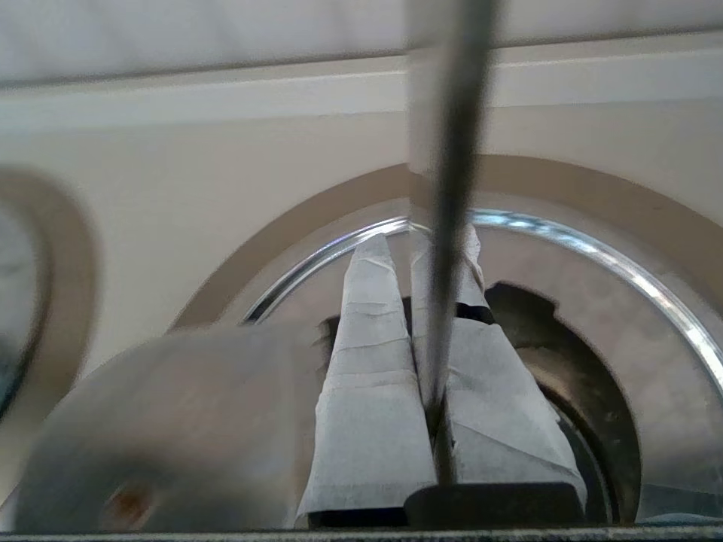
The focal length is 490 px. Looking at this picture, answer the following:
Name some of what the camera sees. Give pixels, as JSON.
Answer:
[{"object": "utensil handle", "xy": [446, 181]}]

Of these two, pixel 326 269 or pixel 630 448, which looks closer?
pixel 630 448

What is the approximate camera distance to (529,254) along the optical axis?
0.797ft

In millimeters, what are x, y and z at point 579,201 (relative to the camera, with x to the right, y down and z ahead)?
(115, -37, 254)

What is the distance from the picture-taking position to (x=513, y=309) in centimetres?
23.1

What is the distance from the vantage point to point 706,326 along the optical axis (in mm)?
201

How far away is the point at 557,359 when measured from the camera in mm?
217

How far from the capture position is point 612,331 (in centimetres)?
21.3

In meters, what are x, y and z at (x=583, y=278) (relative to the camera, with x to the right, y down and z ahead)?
(0.106, 0.004, 0.229)

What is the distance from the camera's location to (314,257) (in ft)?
0.858

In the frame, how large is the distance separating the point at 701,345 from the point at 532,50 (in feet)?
0.649

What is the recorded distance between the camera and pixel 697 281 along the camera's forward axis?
0.215 m

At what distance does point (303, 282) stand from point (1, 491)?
0.181m

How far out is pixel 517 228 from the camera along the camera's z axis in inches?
9.88

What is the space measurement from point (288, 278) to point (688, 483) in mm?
194
